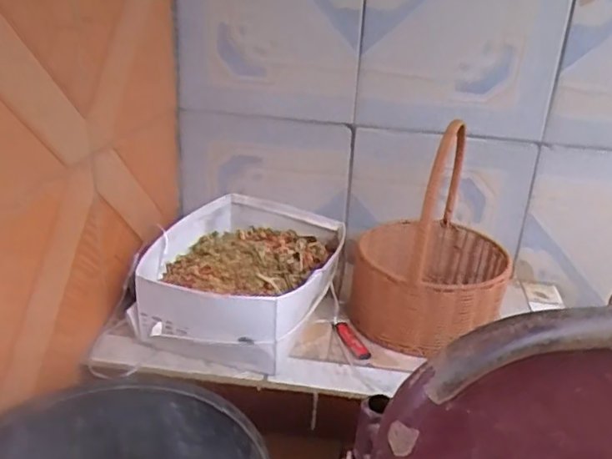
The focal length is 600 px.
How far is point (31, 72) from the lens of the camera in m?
0.618

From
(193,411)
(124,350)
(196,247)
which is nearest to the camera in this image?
(193,411)

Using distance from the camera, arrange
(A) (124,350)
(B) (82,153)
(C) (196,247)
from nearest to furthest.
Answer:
(B) (82,153) → (A) (124,350) → (C) (196,247)

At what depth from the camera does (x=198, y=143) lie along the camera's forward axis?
103.0 cm

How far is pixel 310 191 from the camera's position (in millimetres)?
1064

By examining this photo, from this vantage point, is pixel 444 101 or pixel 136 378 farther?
pixel 444 101

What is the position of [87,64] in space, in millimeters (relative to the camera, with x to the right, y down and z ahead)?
(-265, -199, 730)

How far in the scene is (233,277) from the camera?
85.9cm

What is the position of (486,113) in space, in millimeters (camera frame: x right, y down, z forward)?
(285, -182, 951)

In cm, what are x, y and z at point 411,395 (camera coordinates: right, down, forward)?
(4.8, 7.6, 27.4)

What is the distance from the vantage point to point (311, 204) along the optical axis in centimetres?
106.7

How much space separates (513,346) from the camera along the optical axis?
0.872ft

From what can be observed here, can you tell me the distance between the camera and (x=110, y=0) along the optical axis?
1.754 feet

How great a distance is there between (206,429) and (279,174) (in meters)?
0.507

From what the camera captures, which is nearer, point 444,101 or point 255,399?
point 255,399

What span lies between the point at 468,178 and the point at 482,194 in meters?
0.043

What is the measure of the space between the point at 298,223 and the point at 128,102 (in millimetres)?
367

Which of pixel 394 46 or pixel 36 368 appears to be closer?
pixel 36 368

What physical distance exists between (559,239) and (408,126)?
31.9cm

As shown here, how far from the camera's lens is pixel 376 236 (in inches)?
37.85

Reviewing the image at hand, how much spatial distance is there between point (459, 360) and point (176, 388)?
44.8 cm

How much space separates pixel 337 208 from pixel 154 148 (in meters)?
0.344

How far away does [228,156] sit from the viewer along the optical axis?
102.1 cm
